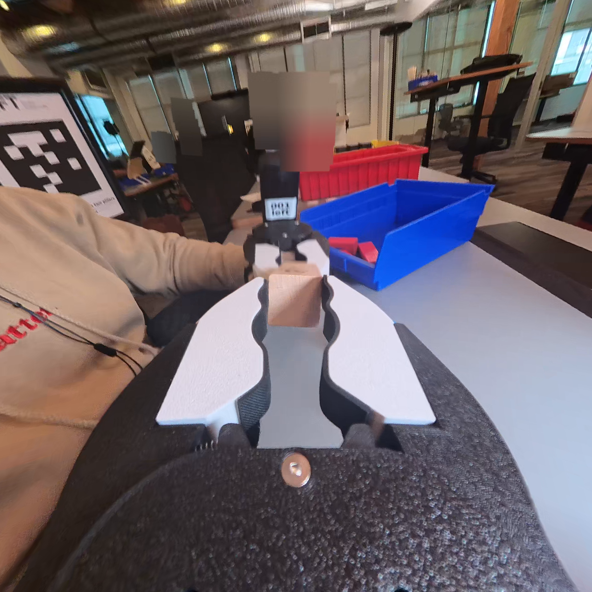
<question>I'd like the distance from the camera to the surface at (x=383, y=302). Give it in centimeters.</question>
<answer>Roughly 37.9 centimeters</answer>
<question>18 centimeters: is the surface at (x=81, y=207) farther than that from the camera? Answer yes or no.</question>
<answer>Yes</answer>
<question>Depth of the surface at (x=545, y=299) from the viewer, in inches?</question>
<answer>Roughly 13.1 inches</answer>
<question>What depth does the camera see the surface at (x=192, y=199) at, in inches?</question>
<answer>Roughly 45.6 inches</answer>
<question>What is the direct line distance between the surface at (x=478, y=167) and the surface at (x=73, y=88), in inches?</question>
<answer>Roughly 281.1 inches</answer>
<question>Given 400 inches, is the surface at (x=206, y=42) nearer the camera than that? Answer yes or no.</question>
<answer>Yes</answer>
